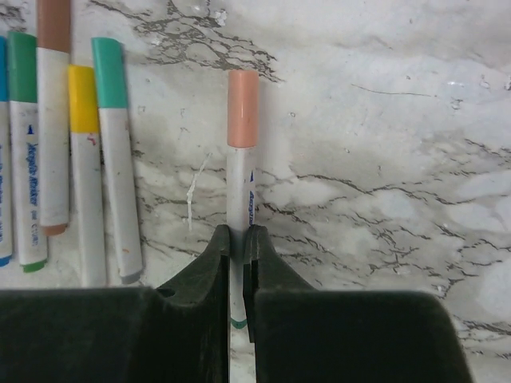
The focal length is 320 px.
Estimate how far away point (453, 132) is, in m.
0.14
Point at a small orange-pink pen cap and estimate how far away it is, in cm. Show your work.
Pixel: (243, 81)
Edge pixels: (243, 70), (243, 148)
Size in the image = 148 − 70 = 78 px
Actual size ≈ 3.0 cm
Depth = focal length × actual size ÷ size in the image = 320 × 3.0 ÷ 78 = 12.3 cm
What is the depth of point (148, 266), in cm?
17.5
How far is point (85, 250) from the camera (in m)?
0.16
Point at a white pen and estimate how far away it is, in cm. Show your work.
Pixel: (107, 51)
Edge pixels: (105, 161), (131, 158)
Size in the image = √((131 − 105)² + (161 − 158)²) = 26 px
Actual size ≈ 1.2 cm
Depth = focal length × actual size ÷ size in the image = 320 × 1.2 ÷ 26 = 14.8 cm
